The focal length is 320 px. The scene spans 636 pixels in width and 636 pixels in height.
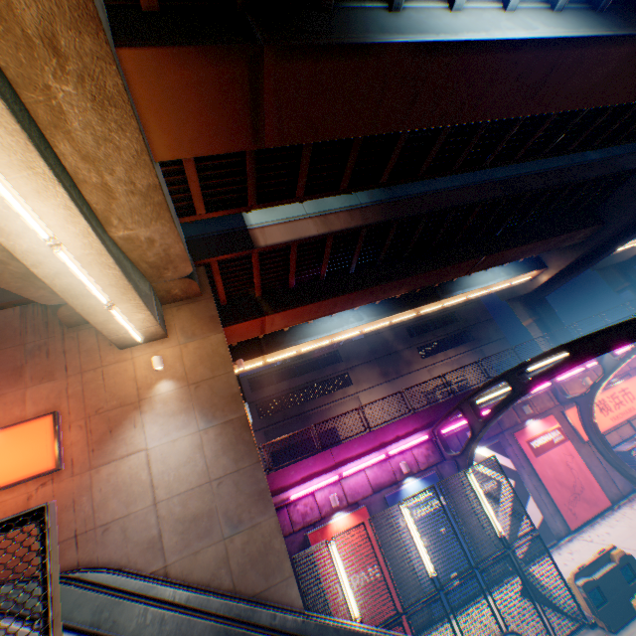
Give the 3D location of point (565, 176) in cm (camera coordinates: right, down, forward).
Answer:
(1463, -836, 1877)

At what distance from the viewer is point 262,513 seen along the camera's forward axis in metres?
9.11

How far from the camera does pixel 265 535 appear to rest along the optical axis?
8.89 m

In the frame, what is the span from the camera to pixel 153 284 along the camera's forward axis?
10758 millimetres

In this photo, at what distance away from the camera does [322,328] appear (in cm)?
2197

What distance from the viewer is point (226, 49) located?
18.9 ft

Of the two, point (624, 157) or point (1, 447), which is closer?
point (1, 447)

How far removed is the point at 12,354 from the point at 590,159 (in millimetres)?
30567

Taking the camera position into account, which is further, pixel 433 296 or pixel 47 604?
pixel 433 296

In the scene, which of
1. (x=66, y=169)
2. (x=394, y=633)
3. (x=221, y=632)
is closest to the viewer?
(x=66, y=169)

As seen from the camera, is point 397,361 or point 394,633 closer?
point 394,633

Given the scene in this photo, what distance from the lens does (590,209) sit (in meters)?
22.9

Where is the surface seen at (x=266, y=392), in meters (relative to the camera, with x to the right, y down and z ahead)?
(-5.69, 8.23, 35.34)

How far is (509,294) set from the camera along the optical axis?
105 feet

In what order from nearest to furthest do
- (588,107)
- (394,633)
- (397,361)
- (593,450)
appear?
(394,633) → (588,107) → (593,450) → (397,361)

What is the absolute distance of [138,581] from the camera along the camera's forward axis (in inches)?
303

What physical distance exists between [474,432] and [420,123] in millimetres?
10381

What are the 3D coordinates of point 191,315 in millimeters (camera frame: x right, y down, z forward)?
(-4585, -90, 11508)

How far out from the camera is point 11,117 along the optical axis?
4309 mm

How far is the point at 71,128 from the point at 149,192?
1640 millimetres

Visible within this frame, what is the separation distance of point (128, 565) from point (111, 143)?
32.5 ft

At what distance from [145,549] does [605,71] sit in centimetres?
1914

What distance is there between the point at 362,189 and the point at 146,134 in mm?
8098
